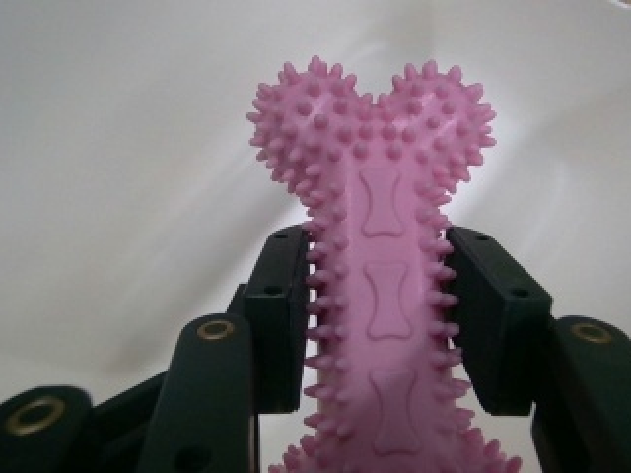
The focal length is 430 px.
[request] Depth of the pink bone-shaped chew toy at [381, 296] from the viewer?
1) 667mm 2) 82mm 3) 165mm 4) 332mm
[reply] 2) 82mm
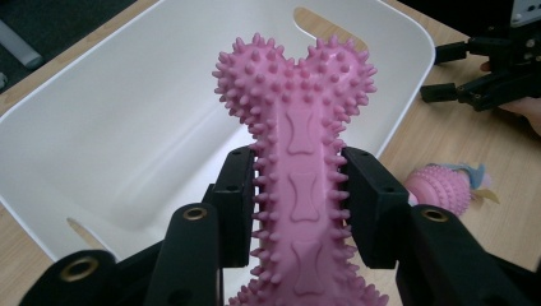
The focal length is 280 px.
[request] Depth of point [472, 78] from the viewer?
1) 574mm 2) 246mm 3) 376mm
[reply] 3) 376mm
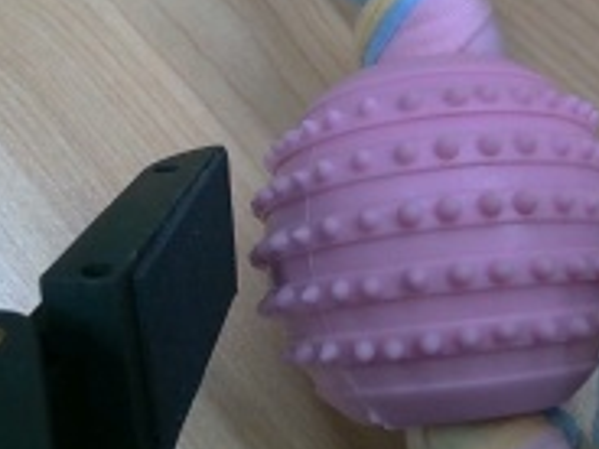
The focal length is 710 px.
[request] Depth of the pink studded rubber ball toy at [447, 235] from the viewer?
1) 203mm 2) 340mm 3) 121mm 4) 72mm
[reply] 4) 72mm
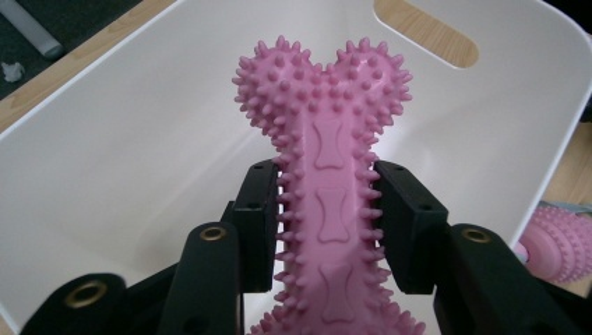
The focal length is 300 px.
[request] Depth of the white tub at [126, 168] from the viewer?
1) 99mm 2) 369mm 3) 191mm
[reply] 3) 191mm
